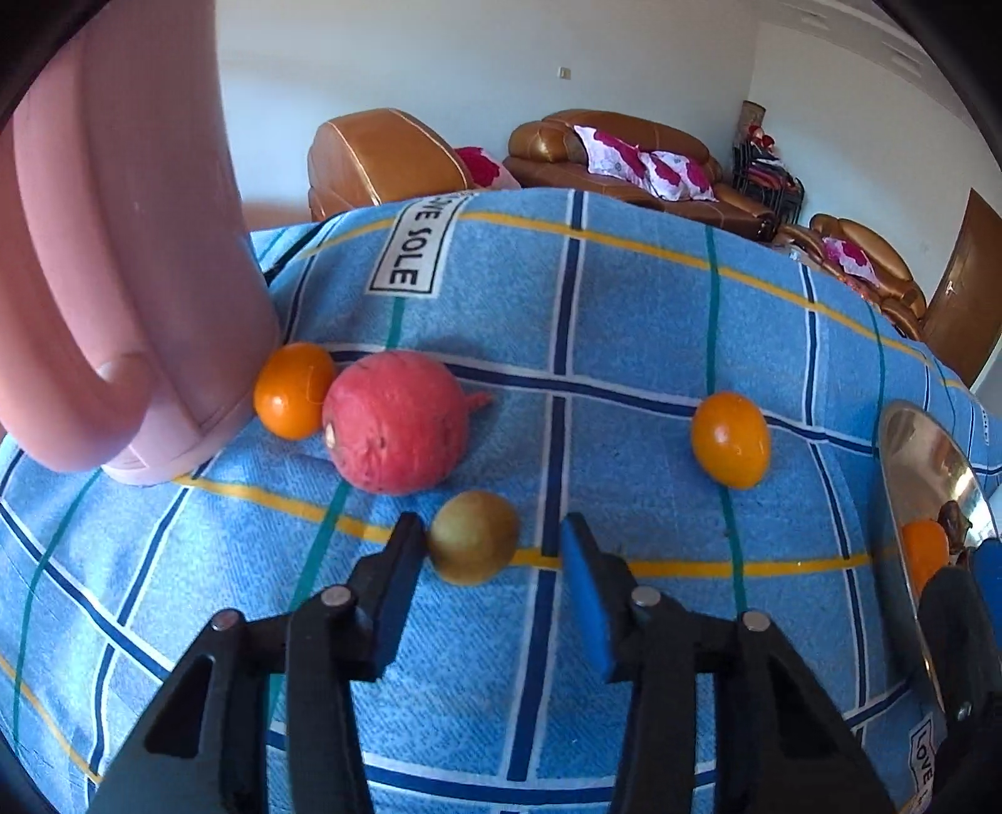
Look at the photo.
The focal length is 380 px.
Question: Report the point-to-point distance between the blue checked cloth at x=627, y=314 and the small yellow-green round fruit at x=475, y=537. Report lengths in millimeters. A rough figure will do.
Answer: 128

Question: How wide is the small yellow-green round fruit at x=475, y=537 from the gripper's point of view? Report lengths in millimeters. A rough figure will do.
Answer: 27

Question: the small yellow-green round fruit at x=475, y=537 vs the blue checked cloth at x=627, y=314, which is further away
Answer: blue checked cloth

